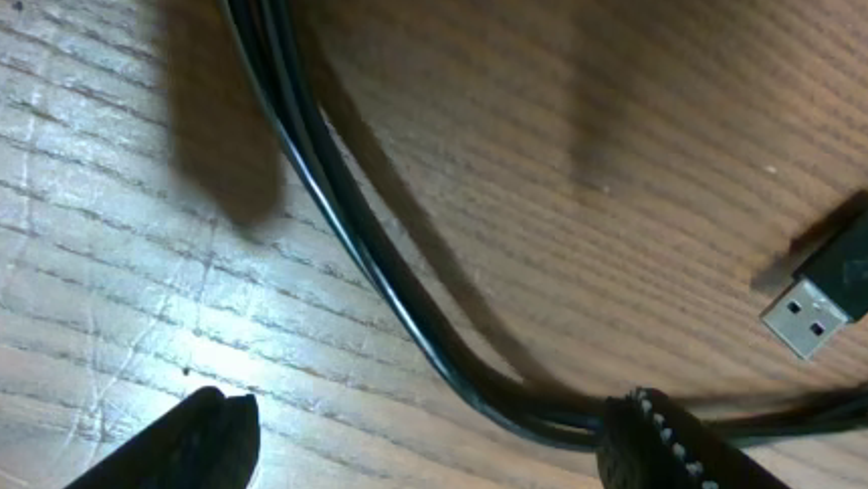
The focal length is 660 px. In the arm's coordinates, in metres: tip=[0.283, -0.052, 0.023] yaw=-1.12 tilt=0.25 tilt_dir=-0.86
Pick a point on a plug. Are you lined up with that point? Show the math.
Plug: pixel (854, 271)
Where the gripper would land: (385, 308)
Gap right in the image ≈ 0.097 m
Gap up in the image ≈ 0.002 m
Image right, in the arm's axes = (cos(yaw), sin(yaw)) = (cos(-1.12), sin(-1.12)) = (0.436, -0.900)
Image up, in the arm's axes = (-sin(yaw), cos(yaw)) = (0.900, 0.436)
Move = gap right * image right + gap up * image up = 0.097 * (0.436, -0.900) + 0.002 * (0.900, 0.436) = (0.044, -0.086) m
Goal = tip + move = (0.283, -0.052) + (0.044, -0.086) = (0.327, -0.138) m
Length of the move = sqrt(0.044^2 + (-0.086)^2) = 0.097 m
Lined up (within 0.02 m)? 0.097 >= 0.02, so no
